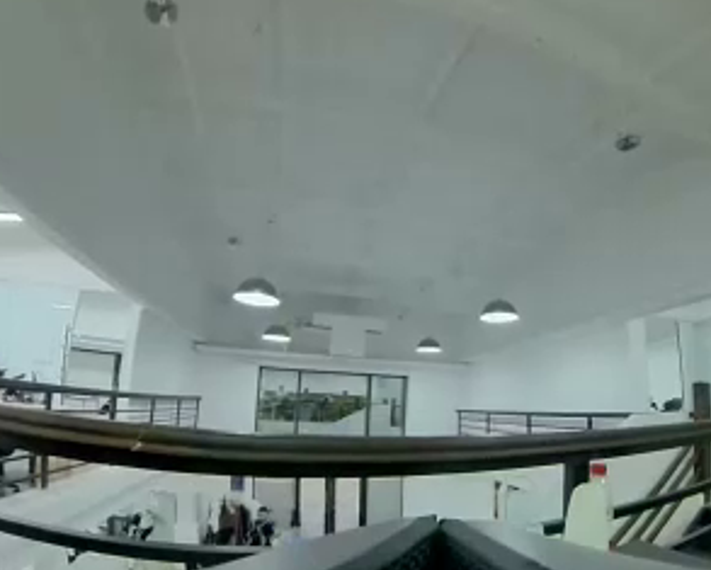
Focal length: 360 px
The point at (297, 491) lies at roughly 24.1 feet from the camera.
The point at (297, 491) and the point at (309, 260) are 16.4 feet apart.
The point at (476, 229) is at a depth of 15.7 feet.
The point at (702, 515) has a depth from the camera of 6.9 feet.
From the viewpoint of this photo, the point at (226, 195) is 15.0 feet away.
The point at (484, 464) lies at roughly 2.3 feet from the camera.
Measured in 3D, the distance from the point at (476, 229) to the point at (484, 464) is 14.7 feet.
